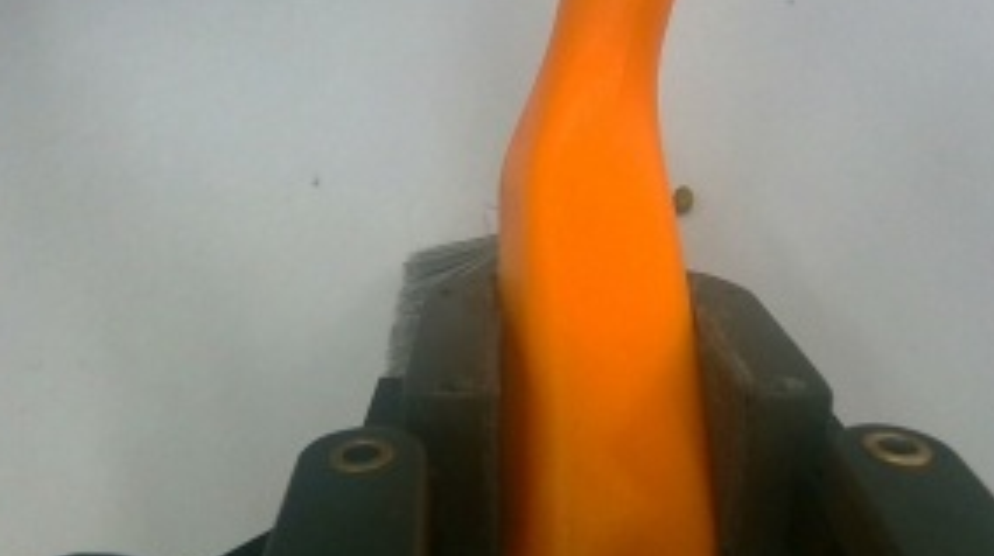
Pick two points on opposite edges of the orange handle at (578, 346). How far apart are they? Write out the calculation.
True size ≈ 2.1 cm
Edges: (505, 346), (691, 346)
Size in pixels = 691 - 505 = 186 px
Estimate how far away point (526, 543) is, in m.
0.080
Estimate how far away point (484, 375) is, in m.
0.078
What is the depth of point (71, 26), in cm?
20.0
